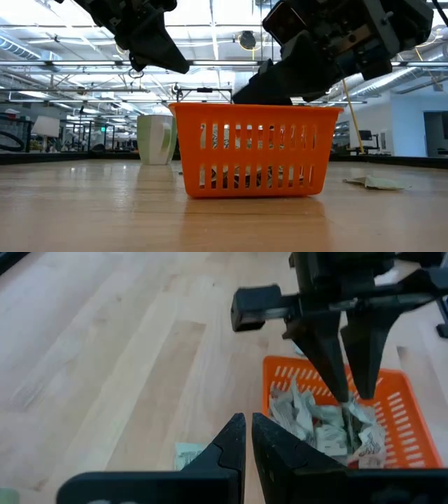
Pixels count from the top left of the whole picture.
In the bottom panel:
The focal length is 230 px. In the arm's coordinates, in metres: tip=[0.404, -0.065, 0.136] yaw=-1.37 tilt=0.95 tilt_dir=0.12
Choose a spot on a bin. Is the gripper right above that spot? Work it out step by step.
Bin: pixel (281, 372)
Going straight down, the gripper lands at: (221, 477)
Offset right in the picture ≈ 0.060 m
Offset up in the picture ≈ 0.101 m
Picture right, in the arm's axes = (cos(yaw), sin(yaw)) = (cos(-1.37), sin(-1.37)) = (0.199, -0.980)
Picture up, in the arm's axes = (-sin(yaw), cos(yaw)) = (0.980, 0.199)
Move = offset right · picture right + offset up · picture up = 0.060 · (0.199, -0.980) + 0.101 · (0.980, 0.199) = (0.111, -0.039) m
New position = tip + move = (0.404, -0.065) + (0.111, -0.039) = (0.515, -0.104) m
Distance to move = √(0.111² + (-0.039)²) = 0.118 m
Lined up (within 0.02 m)? 0.118 ≥ 0.02, so no
